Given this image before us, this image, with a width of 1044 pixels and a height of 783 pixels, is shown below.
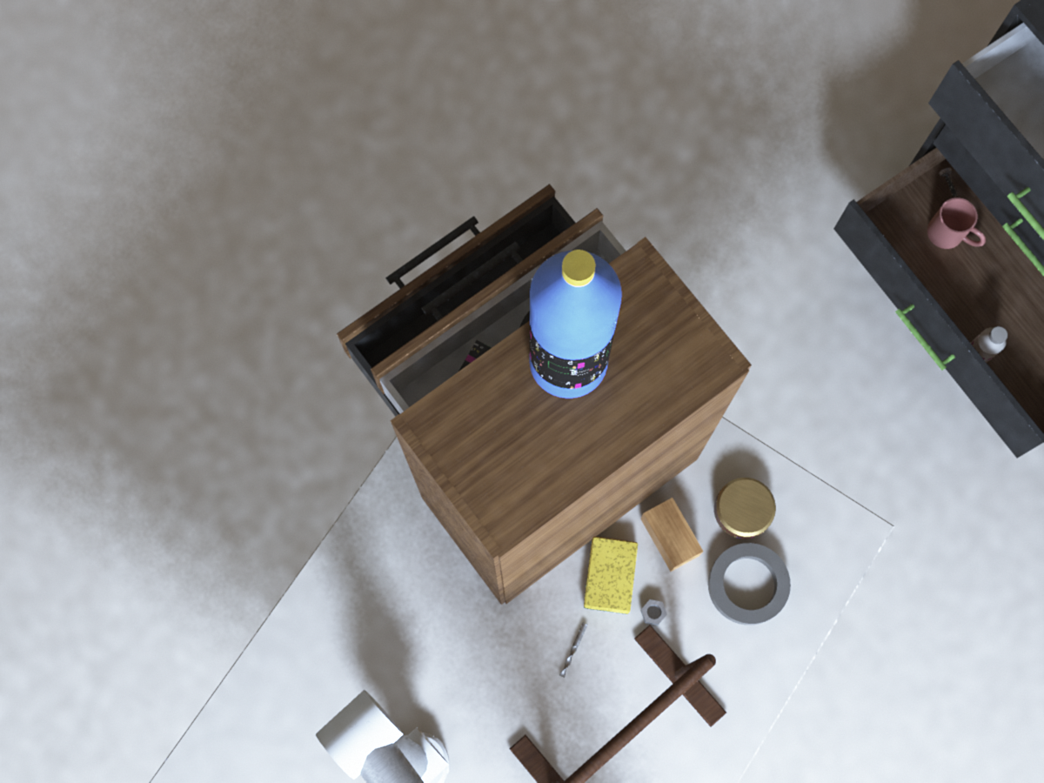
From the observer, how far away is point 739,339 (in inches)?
111.73

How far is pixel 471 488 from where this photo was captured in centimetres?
151.0

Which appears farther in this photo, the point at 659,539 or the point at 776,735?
the point at 776,735

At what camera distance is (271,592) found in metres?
2.709

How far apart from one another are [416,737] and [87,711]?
1.135 meters

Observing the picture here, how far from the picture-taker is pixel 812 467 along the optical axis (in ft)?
9.086

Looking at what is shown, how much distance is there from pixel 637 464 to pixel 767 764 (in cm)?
125.5

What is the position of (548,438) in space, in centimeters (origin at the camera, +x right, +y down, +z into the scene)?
(2.9, 5.2, 152.4)

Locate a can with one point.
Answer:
[745,508]

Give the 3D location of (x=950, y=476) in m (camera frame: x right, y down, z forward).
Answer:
(0.860, 0.170, 2.764)

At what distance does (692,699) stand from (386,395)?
2.123 feet

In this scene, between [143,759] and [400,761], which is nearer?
[400,761]

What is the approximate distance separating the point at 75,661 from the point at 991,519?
71.76 inches

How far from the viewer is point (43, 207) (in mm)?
2916

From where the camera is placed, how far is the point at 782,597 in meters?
1.938

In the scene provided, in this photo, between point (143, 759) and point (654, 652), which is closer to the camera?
point (654, 652)

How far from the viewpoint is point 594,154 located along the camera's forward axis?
2943 millimetres

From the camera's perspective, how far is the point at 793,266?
287.8 centimetres

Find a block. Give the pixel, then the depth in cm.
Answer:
[672, 534], 193.4 cm
